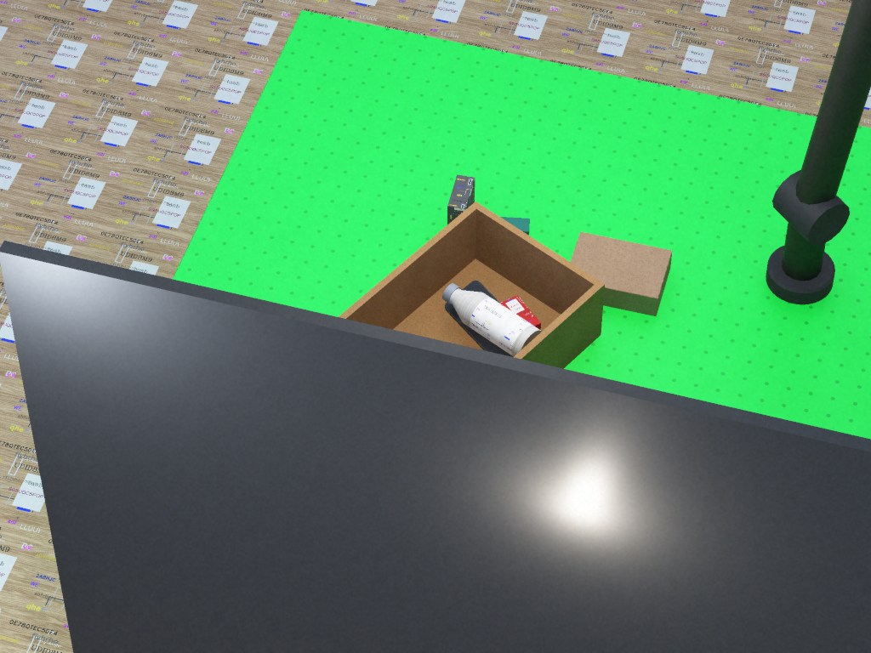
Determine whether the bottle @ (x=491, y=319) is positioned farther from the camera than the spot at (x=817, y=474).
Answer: yes
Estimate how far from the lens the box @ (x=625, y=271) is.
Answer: 4.15 metres
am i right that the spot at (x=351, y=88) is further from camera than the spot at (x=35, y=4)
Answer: no
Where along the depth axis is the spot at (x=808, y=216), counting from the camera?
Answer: 4.02 metres
